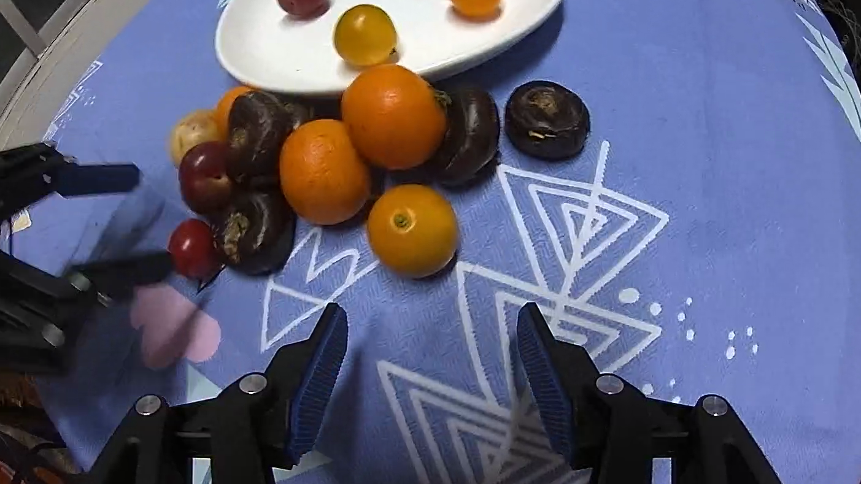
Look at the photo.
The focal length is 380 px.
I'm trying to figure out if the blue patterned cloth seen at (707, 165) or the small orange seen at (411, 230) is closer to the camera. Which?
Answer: Pretty sure it's the small orange.
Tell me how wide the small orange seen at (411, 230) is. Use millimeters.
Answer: I'd estimate 35 mm.
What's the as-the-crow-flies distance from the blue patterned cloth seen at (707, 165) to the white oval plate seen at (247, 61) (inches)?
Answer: That's roughly 11.1 in.
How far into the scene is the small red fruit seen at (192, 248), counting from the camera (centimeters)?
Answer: Somewhere near 15.6 cm.
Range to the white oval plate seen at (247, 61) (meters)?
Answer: Looks like 0.216 m.
